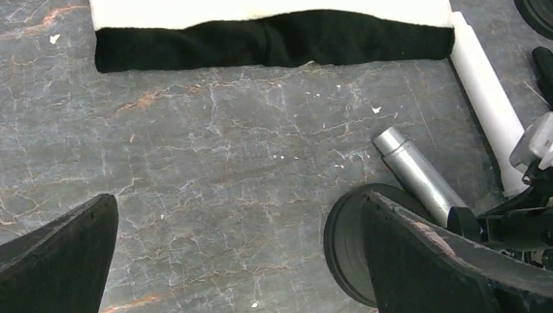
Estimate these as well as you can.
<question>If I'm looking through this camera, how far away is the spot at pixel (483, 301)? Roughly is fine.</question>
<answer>It's about 8 cm away.</answer>
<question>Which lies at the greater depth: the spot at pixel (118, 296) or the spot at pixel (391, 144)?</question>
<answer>The spot at pixel (391, 144) sits farther back.</answer>
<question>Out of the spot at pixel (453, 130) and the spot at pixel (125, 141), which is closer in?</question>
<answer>I'd say the spot at pixel (125, 141).</answer>
